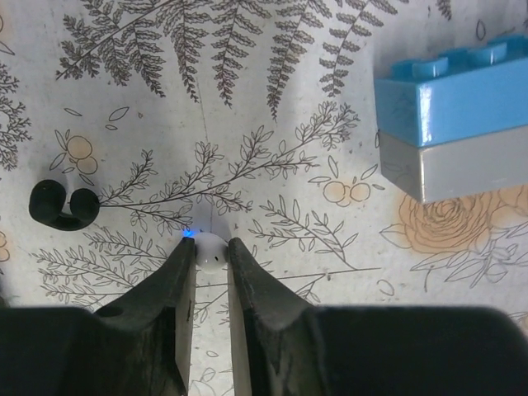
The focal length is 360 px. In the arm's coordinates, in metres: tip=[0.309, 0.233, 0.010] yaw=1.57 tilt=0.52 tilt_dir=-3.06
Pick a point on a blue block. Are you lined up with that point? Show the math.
Blue block: at (481, 91)
Spot straight below the gripper: (212, 243)
Offset right in the image ≈ 0.079 m
Offset up in the image ≈ 0.063 m
Image right, in the arm's axes = (cos(yaw), sin(yaw)) = (cos(1.57), sin(1.57)) = (0.001, 1.000)
Image up, in the arm's axes = (-sin(yaw), cos(yaw)) = (-1.000, 0.001)
Move = offset right · image right + offset up · image up = 0.079 · (0.001, 1.000) + 0.063 · (-1.000, 0.001) = (-0.063, 0.079) m
Goal = tip + move = (0.309, 0.233) + (-0.063, 0.079) = (0.246, 0.312) m
Distance to move = √((-0.063)² + 0.079²) = 0.101 m
Lined up (within 0.02 m)? 0.101 ≥ 0.02, so no
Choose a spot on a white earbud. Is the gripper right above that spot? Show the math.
White earbud: at (211, 247)
Spot straight below the gripper: (212, 243)
Offset right in the image ≈ 0.000 m
Offset up in the image ≈ -0.002 m
Image right, in the arm's axes = (cos(yaw), sin(yaw)) = (cos(1.57), sin(1.57)) = (0.001, 1.000)
Image up, in the arm's axes = (-sin(yaw), cos(yaw)) = (-1.000, 0.001)
Move = offset right · image right + offset up · image up = 0.000 · (0.001, 1.000) + (-0.002) · (-1.000, 0.001) = (0.002, 0.000) m
Goal = tip + move = (0.309, 0.233) + (0.002, 0.000) = (0.311, 0.233) m
Distance to move = √(0.002² + 0.000²) = 0.002 m
Lined up (within 0.02 m)? 0.002 < 0.02, so yes
